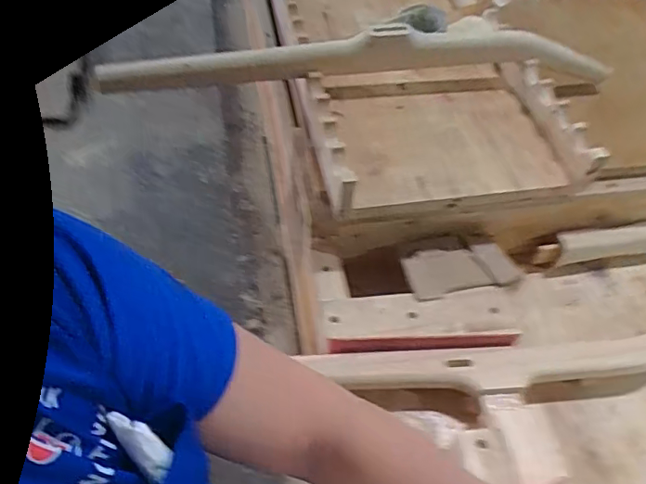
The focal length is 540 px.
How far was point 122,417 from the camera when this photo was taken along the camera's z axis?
0.840ft

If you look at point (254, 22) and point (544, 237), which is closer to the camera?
point (544, 237)

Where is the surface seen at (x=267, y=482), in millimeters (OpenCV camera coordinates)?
(-65, 282, 631)

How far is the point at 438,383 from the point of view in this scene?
26.31 inches

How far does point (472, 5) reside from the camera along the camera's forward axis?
37.69 inches

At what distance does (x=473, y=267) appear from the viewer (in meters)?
0.740

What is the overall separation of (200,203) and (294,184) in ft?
3.514

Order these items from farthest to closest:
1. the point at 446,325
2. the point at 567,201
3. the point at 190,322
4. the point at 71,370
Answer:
the point at 567,201 → the point at 446,325 → the point at 190,322 → the point at 71,370

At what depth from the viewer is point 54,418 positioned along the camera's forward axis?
0.225 m

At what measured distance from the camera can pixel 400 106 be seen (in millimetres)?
796

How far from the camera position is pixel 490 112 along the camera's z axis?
0.812 meters

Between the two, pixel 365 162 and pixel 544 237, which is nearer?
pixel 365 162

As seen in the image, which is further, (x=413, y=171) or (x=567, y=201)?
(x=567, y=201)

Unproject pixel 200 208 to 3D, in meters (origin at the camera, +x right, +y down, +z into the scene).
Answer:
(-0.413, -0.114, 1.814)

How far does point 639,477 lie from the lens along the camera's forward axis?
64.6cm

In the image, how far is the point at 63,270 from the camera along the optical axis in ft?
0.777

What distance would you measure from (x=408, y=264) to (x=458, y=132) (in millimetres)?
225

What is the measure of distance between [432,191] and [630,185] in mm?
323

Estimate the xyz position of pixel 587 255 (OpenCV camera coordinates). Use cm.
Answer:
(41.6, 2.1, 84.7)

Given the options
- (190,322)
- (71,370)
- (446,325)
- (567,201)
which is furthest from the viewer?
(567,201)

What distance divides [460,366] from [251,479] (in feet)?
0.937

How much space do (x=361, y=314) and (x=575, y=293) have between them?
367mm
